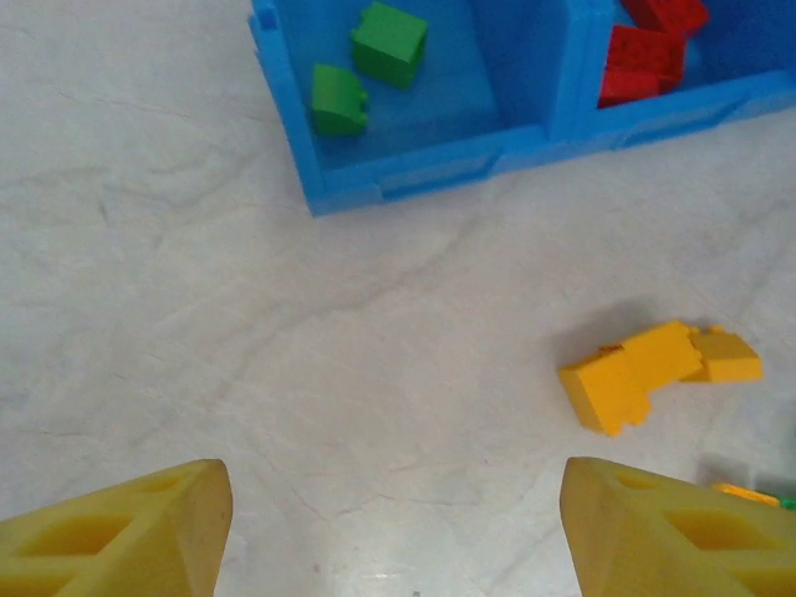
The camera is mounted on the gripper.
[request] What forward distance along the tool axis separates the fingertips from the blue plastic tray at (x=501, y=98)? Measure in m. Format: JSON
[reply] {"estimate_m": 0.281}
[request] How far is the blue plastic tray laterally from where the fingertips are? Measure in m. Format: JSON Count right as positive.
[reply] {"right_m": 0.074}
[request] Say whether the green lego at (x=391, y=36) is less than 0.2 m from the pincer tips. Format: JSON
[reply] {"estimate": false}
